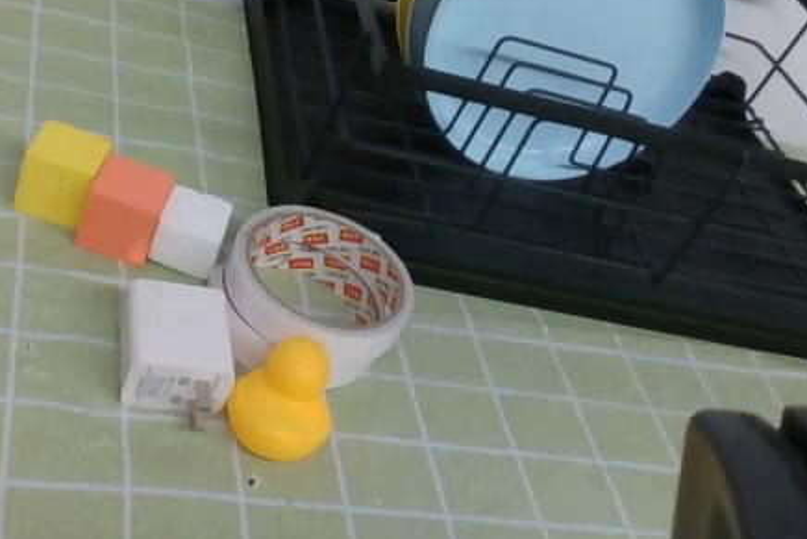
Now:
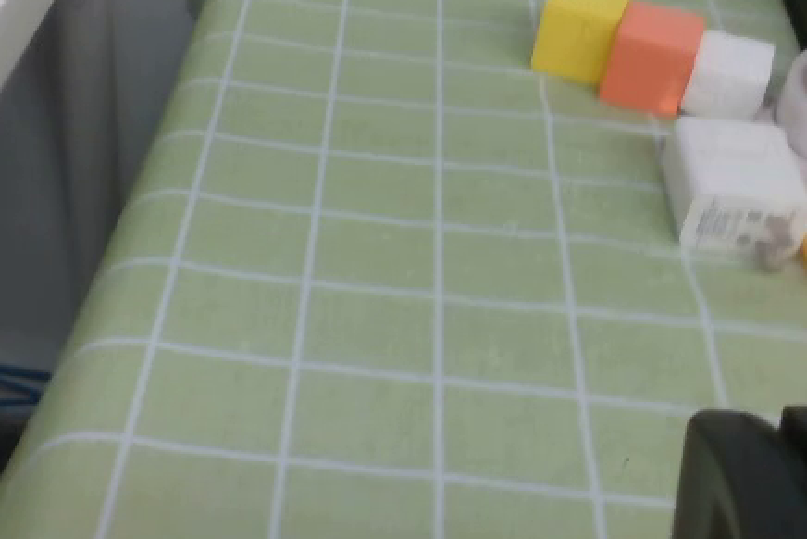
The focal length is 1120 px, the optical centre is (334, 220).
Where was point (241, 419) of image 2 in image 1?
out of view
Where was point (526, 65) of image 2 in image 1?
[9, 207]
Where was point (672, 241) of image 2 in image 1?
[115, 400]
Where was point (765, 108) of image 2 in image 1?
[218, 264]
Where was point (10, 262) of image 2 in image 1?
out of view
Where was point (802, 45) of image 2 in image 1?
[265, 195]
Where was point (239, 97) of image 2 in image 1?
out of view
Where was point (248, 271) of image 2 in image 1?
out of view
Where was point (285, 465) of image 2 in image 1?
out of view
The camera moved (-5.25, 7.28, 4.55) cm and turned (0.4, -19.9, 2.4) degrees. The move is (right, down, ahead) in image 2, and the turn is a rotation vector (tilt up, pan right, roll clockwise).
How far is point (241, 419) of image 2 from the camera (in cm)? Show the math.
Match in image 1: out of view, so can't triangulate
Estimated depth ≈ 35.1 cm
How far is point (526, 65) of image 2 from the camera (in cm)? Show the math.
Match in image 1: (9, 207)
Lens distortion: small
With the camera's turn undone = (9, 207) rotated by (-0.4, 19.9, -2.4) degrees = (407, 220)
Parallax in y = 220 - 65 = 155 px
Pixels from centre = 220 - 220 = 0 px
Depth = (focal length × move down - pixels from centre × move ahead) / parallax = (1120 × 7.28 - 0 × 4.55) / 155 = (8153.6 - 0) / 155 = 8153.6 / 155 = 52.6 cm
